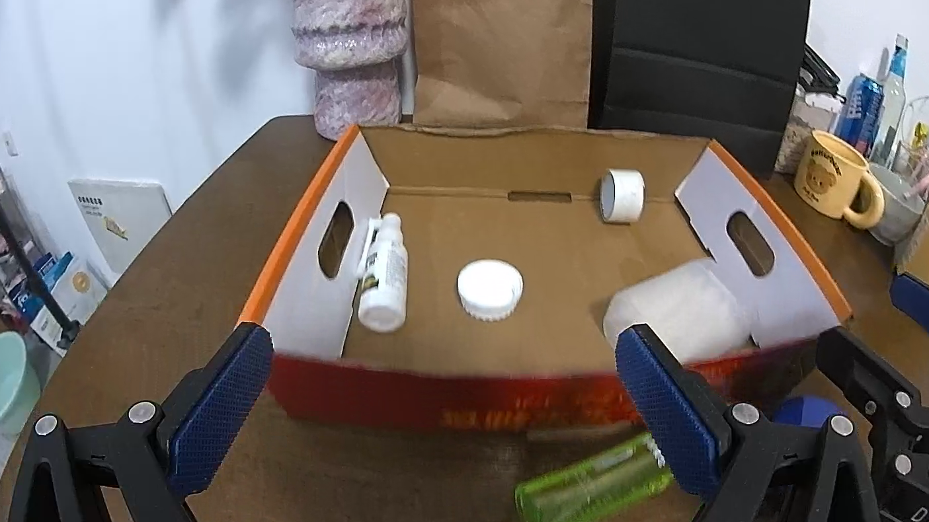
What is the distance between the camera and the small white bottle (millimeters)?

228

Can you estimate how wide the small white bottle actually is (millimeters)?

27

